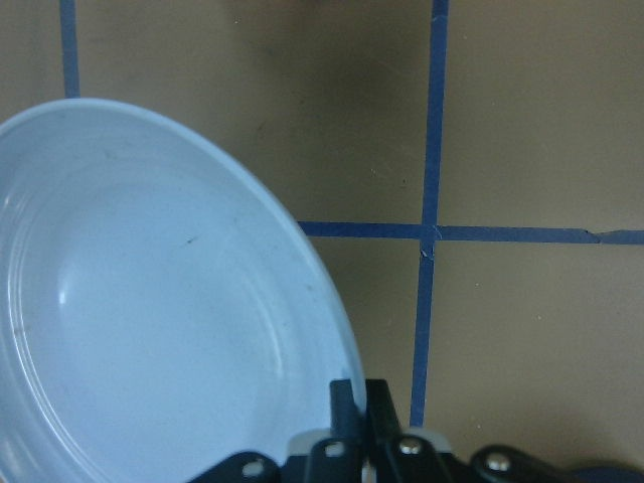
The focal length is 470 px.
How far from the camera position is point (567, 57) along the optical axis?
29.3 cm

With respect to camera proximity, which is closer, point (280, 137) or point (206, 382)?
point (206, 382)

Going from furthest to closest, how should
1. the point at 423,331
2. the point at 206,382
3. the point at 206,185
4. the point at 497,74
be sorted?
the point at 423,331, the point at 497,74, the point at 206,382, the point at 206,185

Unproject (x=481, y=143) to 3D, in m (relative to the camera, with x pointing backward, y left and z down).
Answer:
(-0.304, -0.102, -0.064)

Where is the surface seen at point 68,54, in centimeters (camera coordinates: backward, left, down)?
(-30.3, 16.6, -12.2)

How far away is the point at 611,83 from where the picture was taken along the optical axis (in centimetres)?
29.5

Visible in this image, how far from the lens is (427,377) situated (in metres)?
0.331

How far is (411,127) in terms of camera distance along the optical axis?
0.304m

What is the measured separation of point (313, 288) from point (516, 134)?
199mm

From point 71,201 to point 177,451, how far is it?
0.118 metres

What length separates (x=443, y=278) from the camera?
31.9 cm

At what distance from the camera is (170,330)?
0.201 meters

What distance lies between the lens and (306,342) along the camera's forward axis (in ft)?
0.610

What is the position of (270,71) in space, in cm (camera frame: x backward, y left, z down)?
(-30.1, 3.5, -10.9)

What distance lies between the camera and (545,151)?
30.3cm

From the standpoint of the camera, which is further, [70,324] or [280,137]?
[280,137]

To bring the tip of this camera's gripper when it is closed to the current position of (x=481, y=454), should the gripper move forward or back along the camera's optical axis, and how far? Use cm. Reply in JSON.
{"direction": "back", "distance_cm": 5.1}

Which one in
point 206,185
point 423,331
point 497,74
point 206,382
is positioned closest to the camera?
point 206,185

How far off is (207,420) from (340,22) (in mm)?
242

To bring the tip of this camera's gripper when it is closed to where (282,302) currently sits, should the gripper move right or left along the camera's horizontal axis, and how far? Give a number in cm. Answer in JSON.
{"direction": "left", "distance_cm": 2.9}

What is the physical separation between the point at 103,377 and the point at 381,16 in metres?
0.258

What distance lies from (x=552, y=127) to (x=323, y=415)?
0.234 meters

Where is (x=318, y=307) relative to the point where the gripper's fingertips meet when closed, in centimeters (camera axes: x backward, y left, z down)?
(-1.7, 1.4, -3.3)

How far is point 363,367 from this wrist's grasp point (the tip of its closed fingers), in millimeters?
175

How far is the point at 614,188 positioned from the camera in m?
0.305

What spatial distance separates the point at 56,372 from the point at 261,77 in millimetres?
205

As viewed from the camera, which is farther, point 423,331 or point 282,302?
point 423,331
